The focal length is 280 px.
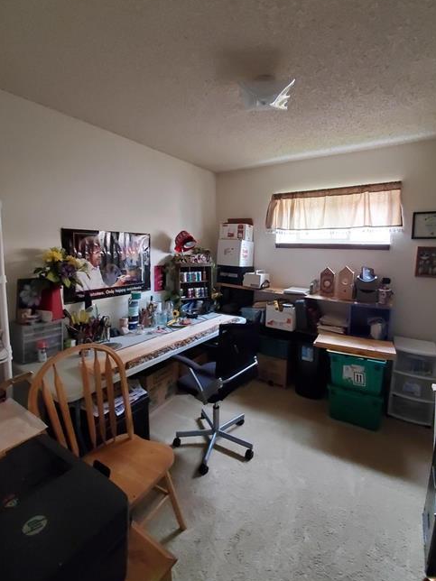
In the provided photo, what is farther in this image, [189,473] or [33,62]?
[189,473]

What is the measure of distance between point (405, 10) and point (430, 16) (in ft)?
0.37

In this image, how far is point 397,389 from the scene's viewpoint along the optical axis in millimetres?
2443

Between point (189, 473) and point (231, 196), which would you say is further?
point (231, 196)

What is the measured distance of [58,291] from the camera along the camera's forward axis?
200cm

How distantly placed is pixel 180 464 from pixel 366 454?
134cm

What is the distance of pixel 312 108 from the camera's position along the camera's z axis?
178 centimetres

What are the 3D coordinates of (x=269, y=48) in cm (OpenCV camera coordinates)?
(25, -116, 124)

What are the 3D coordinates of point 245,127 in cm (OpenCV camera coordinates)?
(22, -129, 210)

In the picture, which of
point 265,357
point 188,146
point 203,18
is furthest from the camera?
point 265,357

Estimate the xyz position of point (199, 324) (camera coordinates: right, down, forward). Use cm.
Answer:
(-18, 32, 274)

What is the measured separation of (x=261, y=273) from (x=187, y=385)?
62.4 inches

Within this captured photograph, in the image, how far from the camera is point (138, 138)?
2.44 metres

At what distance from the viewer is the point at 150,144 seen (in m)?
2.59

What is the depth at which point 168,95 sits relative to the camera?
1.68 m

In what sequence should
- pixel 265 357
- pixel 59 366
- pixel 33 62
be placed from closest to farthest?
pixel 33 62 → pixel 59 366 → pixel 265 357

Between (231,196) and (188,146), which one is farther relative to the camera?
(231,196)

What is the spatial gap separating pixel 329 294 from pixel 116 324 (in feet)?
6.76

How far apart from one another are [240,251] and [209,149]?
1130mm

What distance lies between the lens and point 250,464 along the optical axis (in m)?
1.98

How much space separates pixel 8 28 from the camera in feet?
3.92

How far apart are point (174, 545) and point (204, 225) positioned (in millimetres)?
2904

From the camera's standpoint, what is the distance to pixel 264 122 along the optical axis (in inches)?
78.7
